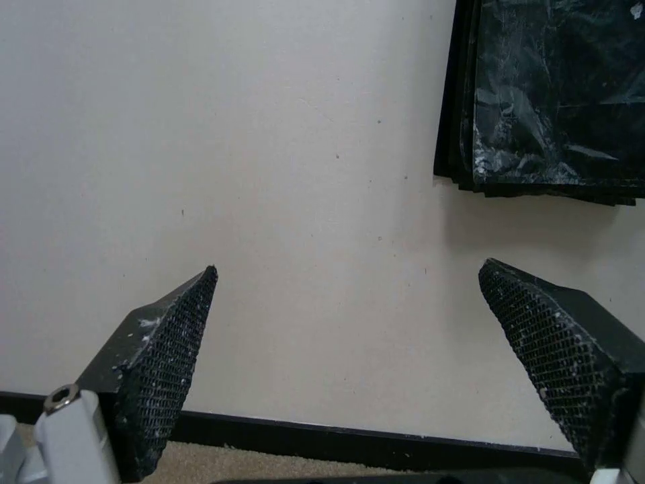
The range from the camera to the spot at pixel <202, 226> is 53.4 centimeters.
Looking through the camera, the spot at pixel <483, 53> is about 37.8 centimeters away.
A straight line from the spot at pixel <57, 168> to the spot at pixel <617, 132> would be 79.8 centimeters long.
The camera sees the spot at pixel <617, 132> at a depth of 37.1 centimeters.
